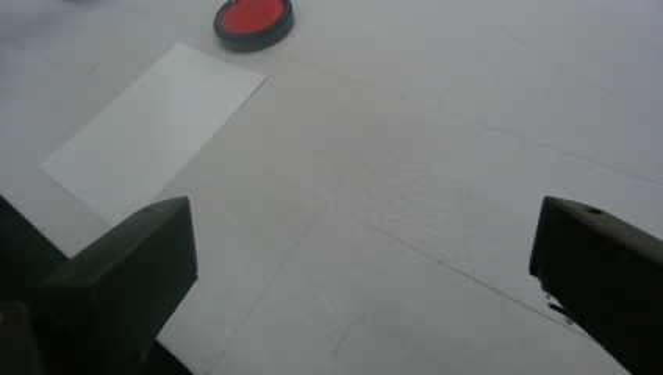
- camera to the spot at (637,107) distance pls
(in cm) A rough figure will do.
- 20 cm.
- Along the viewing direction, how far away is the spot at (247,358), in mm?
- 161 mm.
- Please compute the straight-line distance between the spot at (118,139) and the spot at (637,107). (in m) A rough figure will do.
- 0.34 m.
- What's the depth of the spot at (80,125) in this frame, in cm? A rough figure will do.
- 26 cm.
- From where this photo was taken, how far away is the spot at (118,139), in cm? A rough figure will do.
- 25 cm.
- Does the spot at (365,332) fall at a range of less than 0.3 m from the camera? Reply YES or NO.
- YES.
